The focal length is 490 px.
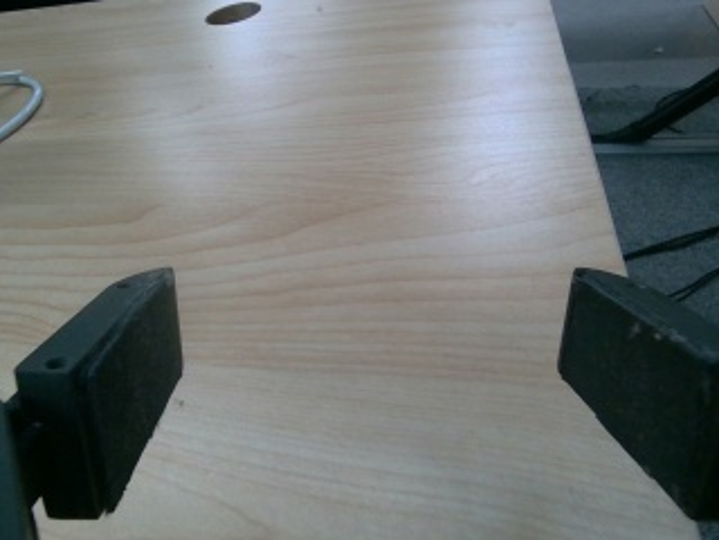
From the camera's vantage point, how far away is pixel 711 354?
66mm

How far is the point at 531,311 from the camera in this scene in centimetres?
16.8

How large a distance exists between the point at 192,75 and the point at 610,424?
335mm

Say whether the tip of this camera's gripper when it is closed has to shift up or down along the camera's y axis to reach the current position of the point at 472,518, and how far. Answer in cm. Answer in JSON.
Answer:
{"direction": "down", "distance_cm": 5.8}

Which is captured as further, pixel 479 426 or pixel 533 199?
pixel 533 199

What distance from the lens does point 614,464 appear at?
0.436 feet

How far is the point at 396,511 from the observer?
130 mm

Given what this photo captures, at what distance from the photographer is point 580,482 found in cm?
13.1

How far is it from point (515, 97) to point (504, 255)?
0.115 m

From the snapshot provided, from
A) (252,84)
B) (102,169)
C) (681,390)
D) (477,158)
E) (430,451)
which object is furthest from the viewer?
(252,84)

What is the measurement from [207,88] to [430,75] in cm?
14.3

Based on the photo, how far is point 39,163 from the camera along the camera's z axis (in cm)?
27.7

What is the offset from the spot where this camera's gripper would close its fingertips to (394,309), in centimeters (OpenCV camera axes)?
(1.0, 0.8, 6.2)

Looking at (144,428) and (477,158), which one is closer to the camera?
(144,428)

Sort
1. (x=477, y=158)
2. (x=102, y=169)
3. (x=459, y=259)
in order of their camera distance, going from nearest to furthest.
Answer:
(x=459, y=259), (x=477, y=158), (x=102, y=169)

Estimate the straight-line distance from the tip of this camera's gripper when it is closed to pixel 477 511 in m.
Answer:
0.065

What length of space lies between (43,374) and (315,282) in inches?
5.07

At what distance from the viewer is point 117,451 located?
2.78 inches

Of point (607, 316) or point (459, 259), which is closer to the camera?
point (607, 316)

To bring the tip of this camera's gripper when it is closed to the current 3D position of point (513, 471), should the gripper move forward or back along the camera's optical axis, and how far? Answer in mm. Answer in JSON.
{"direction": "forward", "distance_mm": 22}

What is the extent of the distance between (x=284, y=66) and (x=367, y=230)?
17.6 centimetres

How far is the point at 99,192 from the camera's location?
9.75 inches

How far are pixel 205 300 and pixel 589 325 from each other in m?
0.141

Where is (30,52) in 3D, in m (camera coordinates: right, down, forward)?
(-0.294, -0.194, 0.416)

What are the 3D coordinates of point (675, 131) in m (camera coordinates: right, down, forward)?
(0.813, -0.358, 1.301)

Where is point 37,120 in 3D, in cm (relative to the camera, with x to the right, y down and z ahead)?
(-21.9, -10.2, 31.7)

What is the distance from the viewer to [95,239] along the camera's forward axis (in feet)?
0.725
